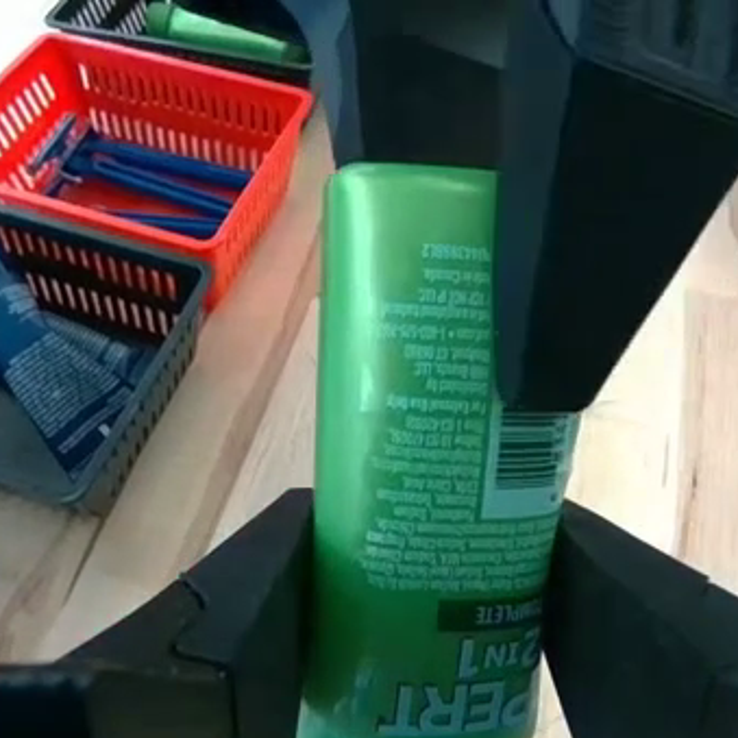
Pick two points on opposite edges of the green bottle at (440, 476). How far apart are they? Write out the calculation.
True size ~ 3.1 cm
Endpoints: (317, 471), (565, 482)
Apparent size = sqrt((565 - 317)**2 + (482 - 471)**2) = 248 px
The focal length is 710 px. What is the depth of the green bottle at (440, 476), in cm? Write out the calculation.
Distance from the camera = focal length * true size / apparent size = 710 * 3.1 / 248 = 8.9 cm
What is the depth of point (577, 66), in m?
0.064
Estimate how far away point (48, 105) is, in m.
0.372
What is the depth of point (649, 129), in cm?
6.8
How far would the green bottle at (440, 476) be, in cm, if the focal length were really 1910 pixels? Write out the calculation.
Distance from the camera = focal length * true size / apparent size = 1910 * 3.1 / 248 = 23.9 cm
